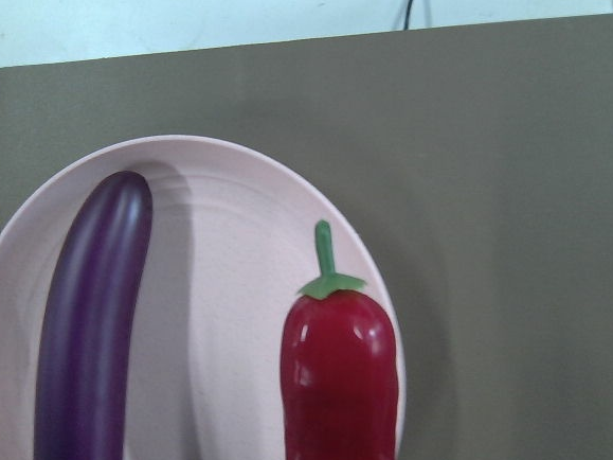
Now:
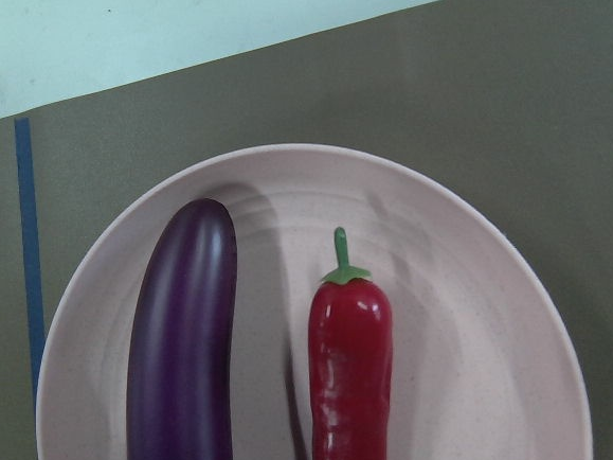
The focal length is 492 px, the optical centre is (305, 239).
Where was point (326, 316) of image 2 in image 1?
moved
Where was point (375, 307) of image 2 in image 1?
moved
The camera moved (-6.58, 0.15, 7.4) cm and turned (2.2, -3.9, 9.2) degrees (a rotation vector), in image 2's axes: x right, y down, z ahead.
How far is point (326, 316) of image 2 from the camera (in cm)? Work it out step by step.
In image 1: it moved, so can't triangulate
Depth by eye: about 19.9 cm
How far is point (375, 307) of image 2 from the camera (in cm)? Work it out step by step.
In image 1: it moved, so can't triangulate
Depth by eye: about 19.8 cm
